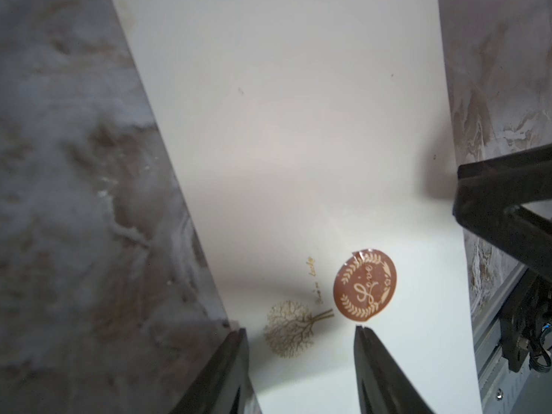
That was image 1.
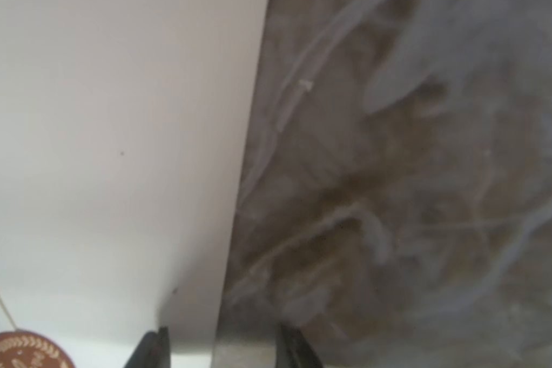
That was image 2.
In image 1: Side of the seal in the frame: right.
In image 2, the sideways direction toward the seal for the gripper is left.
